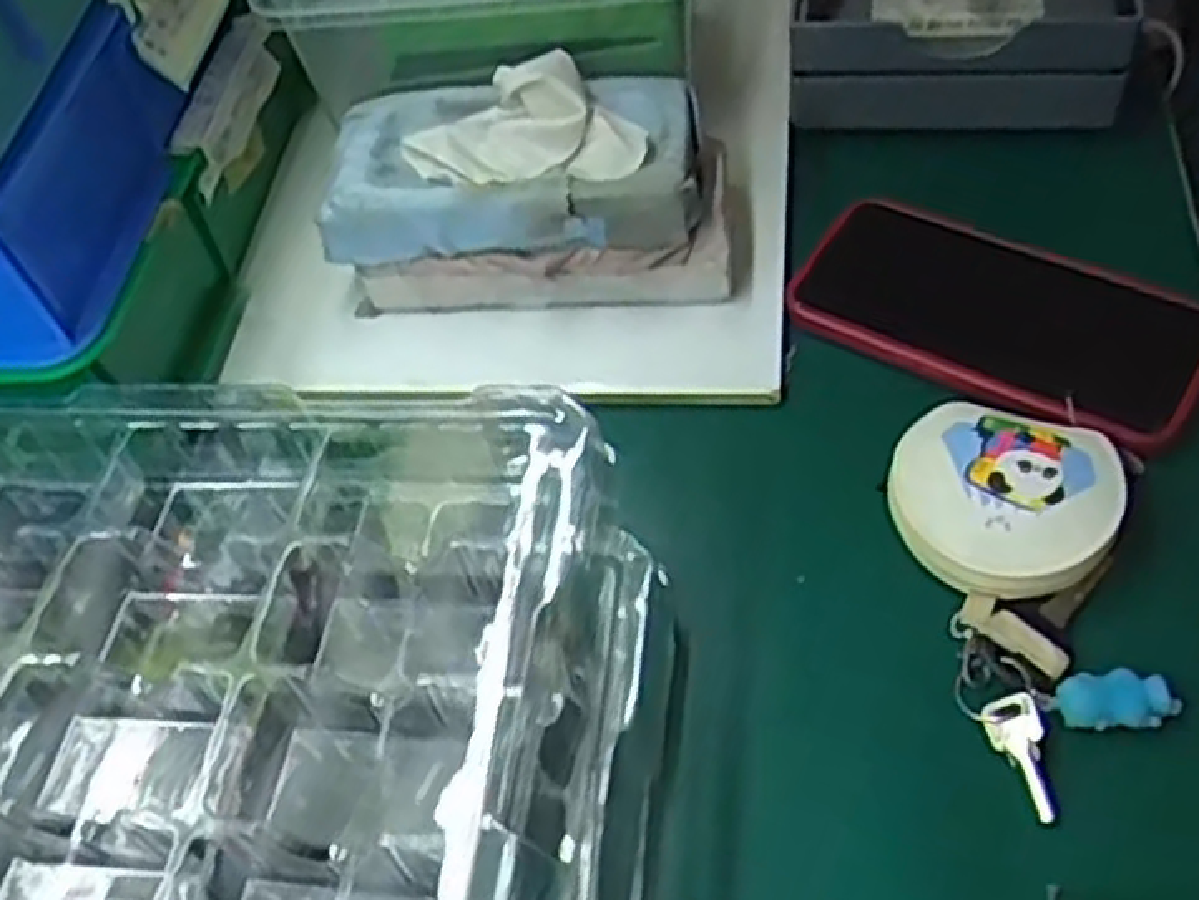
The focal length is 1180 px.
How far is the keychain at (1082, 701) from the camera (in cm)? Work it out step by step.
Edges: (950, 621), (1182, 707)
Actual span: about 8.6 cm
Apparent span = sqrt((1182 - 950)^2 + (707 - 621)^2) = 247 px
Depth = focal length * actual span / apparent span = 1180 * 8.6 / 247 = 41.1 cm
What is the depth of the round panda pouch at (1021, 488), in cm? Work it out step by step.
Edges: (886, 500), (1127, 500)
Actual span: about 9.1 cm
Apparent span = 1127 - 886 = 241 px
Depth = focal length * actual span / apparent span = 1180 * 9.1 / 241 = 44.6 cm
